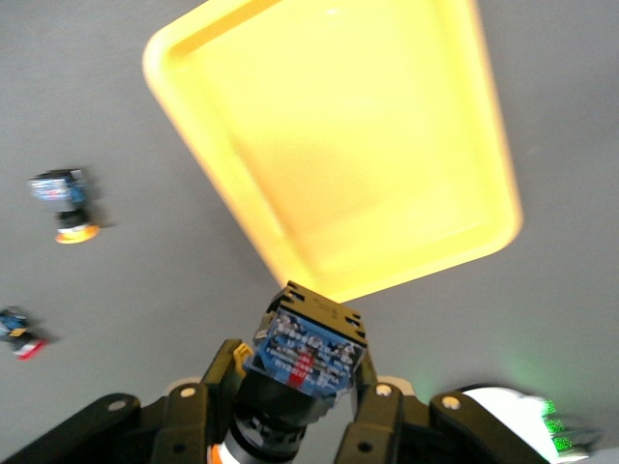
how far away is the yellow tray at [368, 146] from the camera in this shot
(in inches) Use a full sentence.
The yellow tray at [368, 146] lies at roughly 14.9 inches from the camera.
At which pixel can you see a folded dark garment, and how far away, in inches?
I'd need a view that shows the folded dark garment, and this one doesn't.
